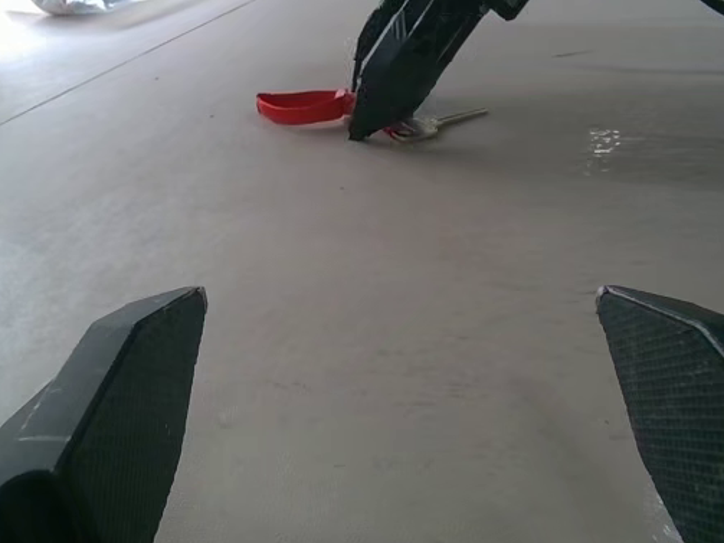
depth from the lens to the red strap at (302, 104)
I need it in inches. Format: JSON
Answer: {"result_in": 11.0}
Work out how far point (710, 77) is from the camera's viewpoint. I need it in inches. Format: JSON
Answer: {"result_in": 11.7}
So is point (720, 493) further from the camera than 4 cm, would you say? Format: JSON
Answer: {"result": true}
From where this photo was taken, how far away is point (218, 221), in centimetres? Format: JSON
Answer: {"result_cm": 22.2}
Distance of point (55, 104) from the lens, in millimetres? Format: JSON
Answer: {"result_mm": 348}
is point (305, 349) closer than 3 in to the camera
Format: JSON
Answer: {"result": false}
